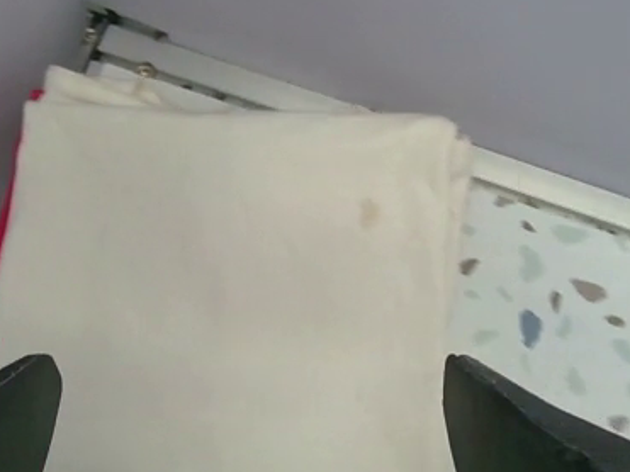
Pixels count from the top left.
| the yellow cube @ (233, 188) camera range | not visible |
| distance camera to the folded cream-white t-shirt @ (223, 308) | 324 millimeters |
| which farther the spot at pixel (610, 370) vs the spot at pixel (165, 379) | the spot at pixel (610, 370) |
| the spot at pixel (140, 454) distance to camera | 296 millimeters |
